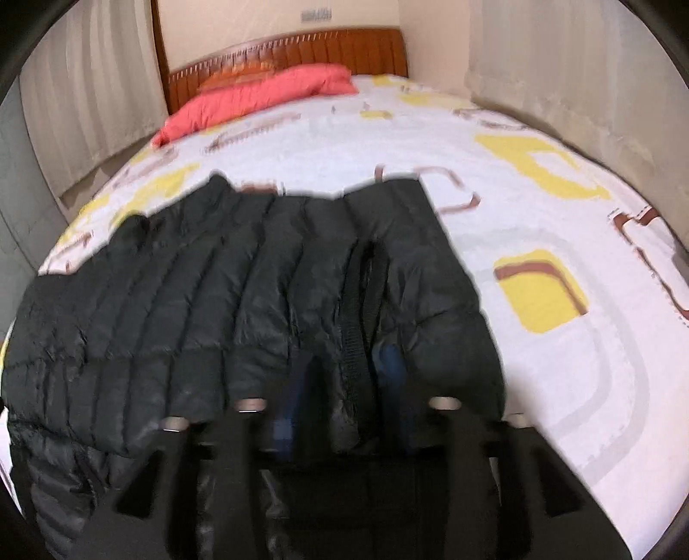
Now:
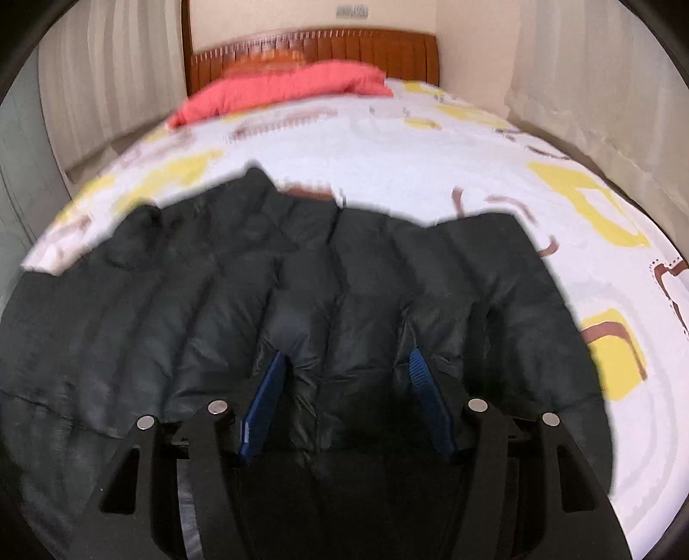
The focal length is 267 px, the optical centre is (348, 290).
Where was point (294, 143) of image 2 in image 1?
[257, 149]
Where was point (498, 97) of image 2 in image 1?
[459, 79]
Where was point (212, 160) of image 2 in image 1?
[189, 173]
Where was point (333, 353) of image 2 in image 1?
[248, 289]
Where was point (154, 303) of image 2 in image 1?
[141, 277]
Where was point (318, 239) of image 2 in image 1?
[255, 220]
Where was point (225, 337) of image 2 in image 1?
[183, 289]
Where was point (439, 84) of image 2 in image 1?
[408, 75]
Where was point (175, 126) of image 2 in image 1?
[160, 144]
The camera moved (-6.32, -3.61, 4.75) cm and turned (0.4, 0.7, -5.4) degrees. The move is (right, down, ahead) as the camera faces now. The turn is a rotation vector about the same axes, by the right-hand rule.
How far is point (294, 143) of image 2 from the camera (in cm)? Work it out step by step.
In image 1: (257, 149)
Lens distortion: too large to triangulate
Depth ≈ 39.0 cm
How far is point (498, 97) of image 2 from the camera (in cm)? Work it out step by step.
In image 1: (459, 79)
Lens distortion: too large to triangulate
Depth ≈ 64.7 cm
